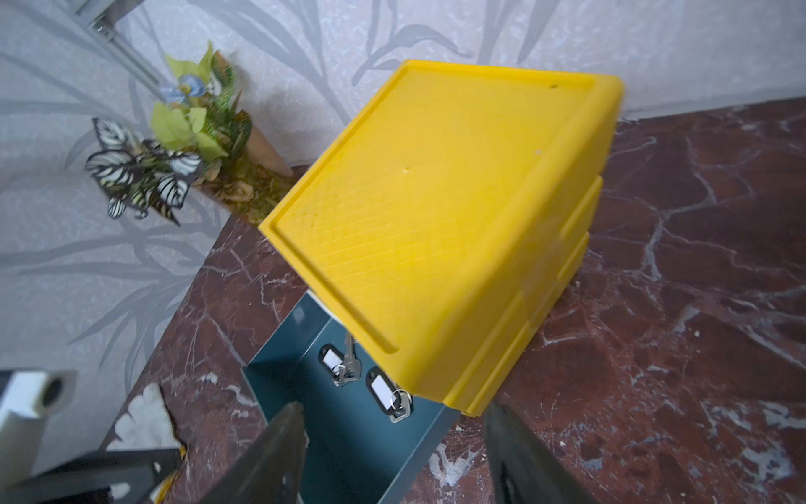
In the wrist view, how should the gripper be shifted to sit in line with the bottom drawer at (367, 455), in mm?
left 26, down 191
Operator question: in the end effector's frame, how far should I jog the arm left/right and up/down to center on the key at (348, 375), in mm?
left 51, down 159
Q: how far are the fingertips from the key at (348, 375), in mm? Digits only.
229
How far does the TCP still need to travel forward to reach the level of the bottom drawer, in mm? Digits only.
97
